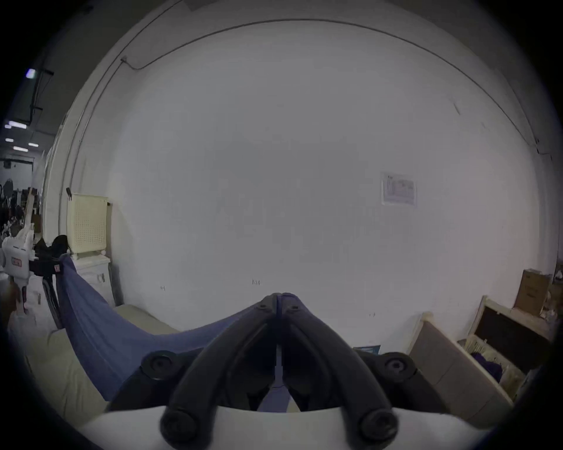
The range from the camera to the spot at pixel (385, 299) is 693 millimeters.
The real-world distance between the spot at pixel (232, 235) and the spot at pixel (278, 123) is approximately 614 millimeters.
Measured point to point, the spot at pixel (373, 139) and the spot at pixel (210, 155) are 863 millimeters apart.
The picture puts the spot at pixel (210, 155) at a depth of 797 millimeters.
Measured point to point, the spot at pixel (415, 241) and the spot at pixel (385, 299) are 337 millimeters apart.
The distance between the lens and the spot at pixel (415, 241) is 675 millimeters.
